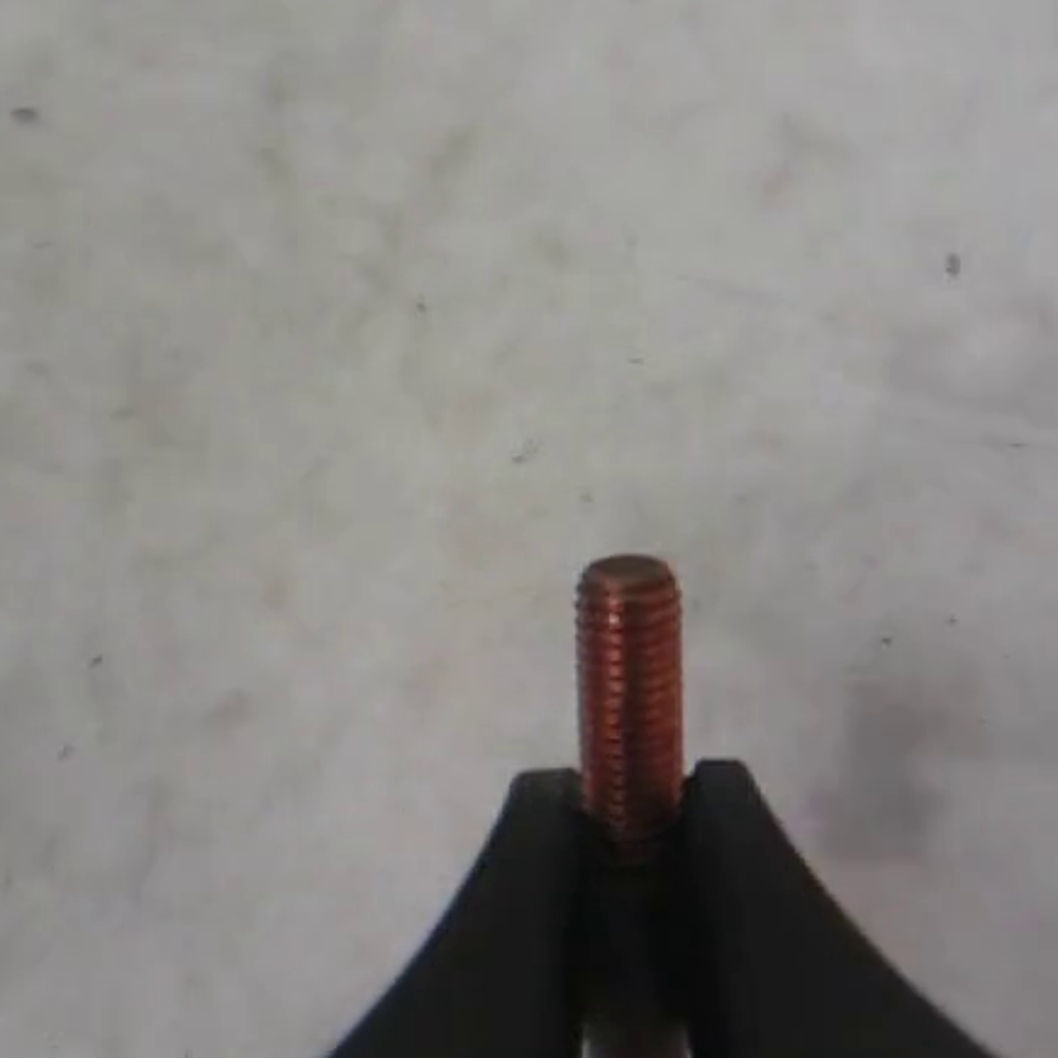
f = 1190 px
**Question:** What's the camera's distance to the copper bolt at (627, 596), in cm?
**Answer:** About 9.6 cm

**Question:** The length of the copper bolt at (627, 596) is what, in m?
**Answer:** About 0.026 m

